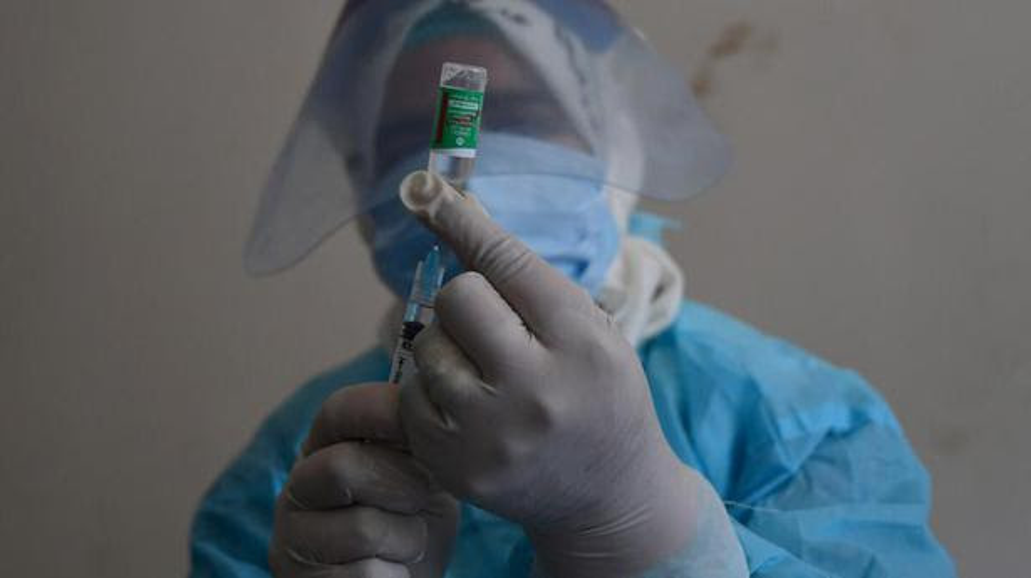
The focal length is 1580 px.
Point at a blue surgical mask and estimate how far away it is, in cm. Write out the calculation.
Location: (513, 206)
Opposite edges: (373, 221), (607, 205)
Span in the image = sqrt((607 - 373)^2 + (221 - 205)^2) = 235 px
Real span ≈ 11.8 cm
Depth = focal length * real span / span in the image = 1580 * 11.8 / 235 = 79.3 cm
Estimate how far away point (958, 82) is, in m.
0.93
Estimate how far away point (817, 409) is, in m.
0.82
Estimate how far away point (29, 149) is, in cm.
100.3
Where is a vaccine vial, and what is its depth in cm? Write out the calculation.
Location: (456, 123)
Opposite edges: (451, 185), (465, 64)
Span in the image = sqrt((465 - 451)^2 + (185 - 64)^2) = 122 px
Real span ≈ 4.9 cm
Depth = focal length * real span / span in the image = 1580 * 4.9 / 122 = 63.5 cm
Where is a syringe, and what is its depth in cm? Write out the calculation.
Location: (418, 312)
Opposite edges: (394, 382), (438, 247)
Span in the image = sqrt((438 - 394)^2 + (382 - 247)^2) = 142 px
Real span ≈ 6.1 cm
Depth = focal length * real span / span in the image = 1580 * 6.1 / 142 = 67.9 cm
